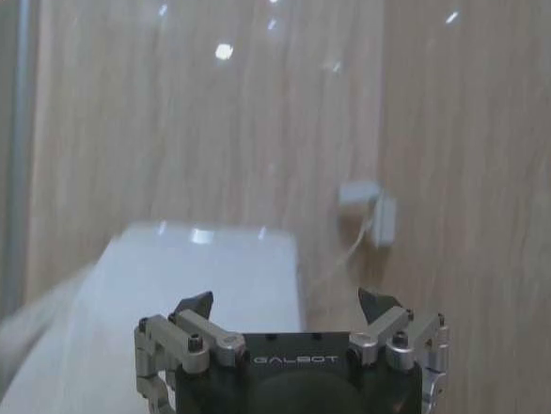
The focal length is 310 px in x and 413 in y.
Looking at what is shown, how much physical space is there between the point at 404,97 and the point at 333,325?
1.658ft

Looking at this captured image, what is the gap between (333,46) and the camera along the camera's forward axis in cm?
92.5

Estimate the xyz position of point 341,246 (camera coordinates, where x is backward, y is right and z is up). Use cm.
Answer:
(-88.3, 19.1, -8.5)

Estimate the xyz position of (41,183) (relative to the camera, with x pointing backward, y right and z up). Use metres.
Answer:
(-0.880, -0.687, 0.053)

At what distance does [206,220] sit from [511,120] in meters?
0.719

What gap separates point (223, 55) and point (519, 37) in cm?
72.6

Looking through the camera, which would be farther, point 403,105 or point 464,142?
point 403,105

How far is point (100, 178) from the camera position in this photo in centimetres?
88.9

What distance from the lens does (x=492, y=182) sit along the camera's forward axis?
19.00 inches

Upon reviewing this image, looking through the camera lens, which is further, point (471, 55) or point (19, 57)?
point (19, 57)

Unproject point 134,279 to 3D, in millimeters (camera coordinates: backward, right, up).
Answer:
(-530, -248, -96)

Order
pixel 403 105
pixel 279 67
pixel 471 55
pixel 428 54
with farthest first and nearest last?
pixel 279 67
pixel 403 105
pixel 428 54
pixel 471 55

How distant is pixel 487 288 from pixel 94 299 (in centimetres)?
63.9

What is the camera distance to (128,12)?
91.9cm

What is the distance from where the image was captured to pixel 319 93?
0.914m

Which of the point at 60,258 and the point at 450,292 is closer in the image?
the point at 450,292

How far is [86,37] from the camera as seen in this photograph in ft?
2.992

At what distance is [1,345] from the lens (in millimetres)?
448

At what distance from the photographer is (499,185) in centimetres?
46.7

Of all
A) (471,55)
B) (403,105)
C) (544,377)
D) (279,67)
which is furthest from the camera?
(279,67)

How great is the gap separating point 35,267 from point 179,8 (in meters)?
0.706

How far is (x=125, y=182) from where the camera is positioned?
0.890 m

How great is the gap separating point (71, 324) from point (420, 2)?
87.3 centimetres
